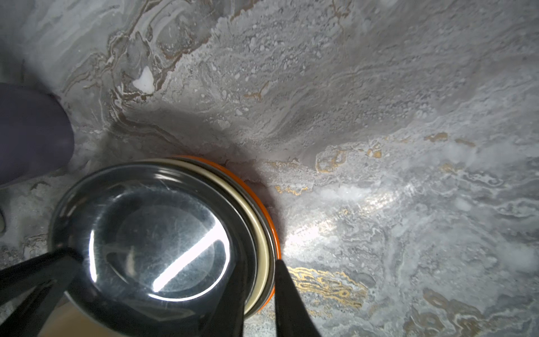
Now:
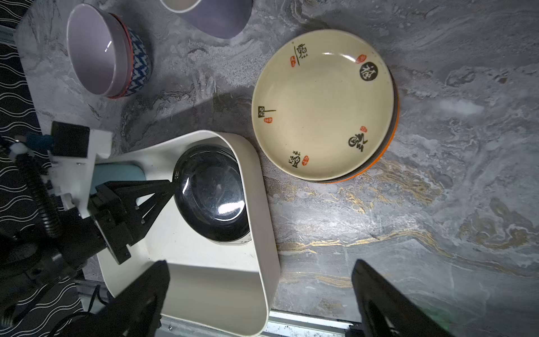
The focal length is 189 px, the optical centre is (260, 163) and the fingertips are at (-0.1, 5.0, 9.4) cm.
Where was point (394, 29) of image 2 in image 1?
[233, 118]
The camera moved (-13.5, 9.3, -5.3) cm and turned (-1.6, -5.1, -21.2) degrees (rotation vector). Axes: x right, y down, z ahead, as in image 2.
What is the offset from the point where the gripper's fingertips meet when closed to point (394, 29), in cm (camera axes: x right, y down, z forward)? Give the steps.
Match in image 1: (233, 118)
Lens distortion: small
Without the rotation = (233, 118) rotated by (1.6, 5.1, 21.2) degrees = (269, 109)
Disparity in x = 269 - 394 = -125 px
Pixels from centre = 269 - 260 = 9 px
Depth = (focal length * move right - pixels from centre * move ahead) / disparity = (189 * (-13.5) - 9 * (-5.3)) / (-125) = (-2551.5 - (-47.7)) / (-125) = -2503.8 / (-125) = 20.0 cm
Right of the camera ~ 14.3 cm
Down from the camera ~ -13.4 cm
From the fingertips = (right, down, depth) - fingertips = (14.3, -13.4, 20.0) - (-0.1, 5.0, 9.4) = (14.4, -18.4, 10.6) cm
Between the fingers? no
